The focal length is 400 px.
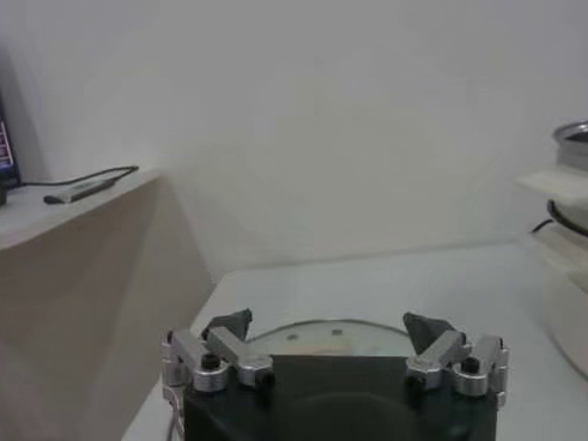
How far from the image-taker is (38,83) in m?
0.664

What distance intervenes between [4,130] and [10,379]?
21.47 inches

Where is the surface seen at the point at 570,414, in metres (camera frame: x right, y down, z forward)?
(0.234, 0.163, 0.317)

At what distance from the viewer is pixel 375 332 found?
1.502 ft

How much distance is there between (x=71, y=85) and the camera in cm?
65.9

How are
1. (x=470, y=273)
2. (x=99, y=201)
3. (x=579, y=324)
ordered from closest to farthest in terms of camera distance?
(x=579, y=324) → (x=99, y=201) → (x=470, y=273)

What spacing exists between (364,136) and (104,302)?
0.587 m

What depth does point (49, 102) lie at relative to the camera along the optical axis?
67.3cm

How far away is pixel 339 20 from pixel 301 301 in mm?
421

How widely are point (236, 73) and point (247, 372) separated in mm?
560

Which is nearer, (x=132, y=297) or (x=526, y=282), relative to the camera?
(x=526, y=282)

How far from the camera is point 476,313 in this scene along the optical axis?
18.79 inches

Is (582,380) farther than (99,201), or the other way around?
(99,201)

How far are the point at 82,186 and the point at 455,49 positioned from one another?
56.1cm

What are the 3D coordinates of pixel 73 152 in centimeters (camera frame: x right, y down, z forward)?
(-37.9, -11.6, 69.6)

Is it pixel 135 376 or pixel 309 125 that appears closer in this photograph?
pixel 309 125

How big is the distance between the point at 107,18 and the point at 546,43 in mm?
669

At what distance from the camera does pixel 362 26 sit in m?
0.585

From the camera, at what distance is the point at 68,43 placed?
0.639m

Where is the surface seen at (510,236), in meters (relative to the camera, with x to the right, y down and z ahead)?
(0.374, 0.028, 0.658)

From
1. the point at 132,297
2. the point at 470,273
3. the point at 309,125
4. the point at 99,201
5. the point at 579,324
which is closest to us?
the point at 579,324

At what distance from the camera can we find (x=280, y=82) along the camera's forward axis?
623 mm

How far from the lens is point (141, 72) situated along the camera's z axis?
2.102 ft
